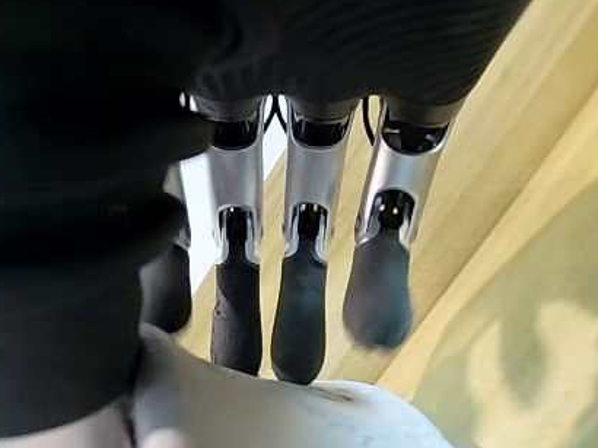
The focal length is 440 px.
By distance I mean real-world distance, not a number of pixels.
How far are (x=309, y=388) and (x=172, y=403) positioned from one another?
0.094ft

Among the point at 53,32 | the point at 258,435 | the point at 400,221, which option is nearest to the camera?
the point at 53,32

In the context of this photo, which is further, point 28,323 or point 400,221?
point 400,221

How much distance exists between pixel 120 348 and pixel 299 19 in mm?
50

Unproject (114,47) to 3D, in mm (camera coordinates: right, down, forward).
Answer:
(-18, -17, 44)

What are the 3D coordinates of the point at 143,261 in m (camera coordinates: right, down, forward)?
(-0.020, 0.005, 0.056)

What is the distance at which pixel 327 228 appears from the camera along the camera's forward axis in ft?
0.442

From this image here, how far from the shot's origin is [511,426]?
0.233ft

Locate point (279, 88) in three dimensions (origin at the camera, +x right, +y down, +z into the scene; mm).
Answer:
(-3, -22, 76)

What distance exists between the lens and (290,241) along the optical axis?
13.1cm

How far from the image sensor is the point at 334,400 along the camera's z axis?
8.0 cm

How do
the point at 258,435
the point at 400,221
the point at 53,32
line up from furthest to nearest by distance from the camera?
1. the point at 400,221
2. the point at 258,435
3. the point at 53,32

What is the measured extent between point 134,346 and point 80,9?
0.142 ft

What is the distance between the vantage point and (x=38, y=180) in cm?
4.3

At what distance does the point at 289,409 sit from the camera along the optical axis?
7.0cm

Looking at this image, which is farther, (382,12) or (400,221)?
(400,221)

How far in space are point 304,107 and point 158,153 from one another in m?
0.048

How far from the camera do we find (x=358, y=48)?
65 millimetres

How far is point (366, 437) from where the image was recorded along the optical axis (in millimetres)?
71

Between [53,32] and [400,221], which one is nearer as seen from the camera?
[53,32]

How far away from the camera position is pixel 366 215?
115 mm

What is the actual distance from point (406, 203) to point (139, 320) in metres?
0.072
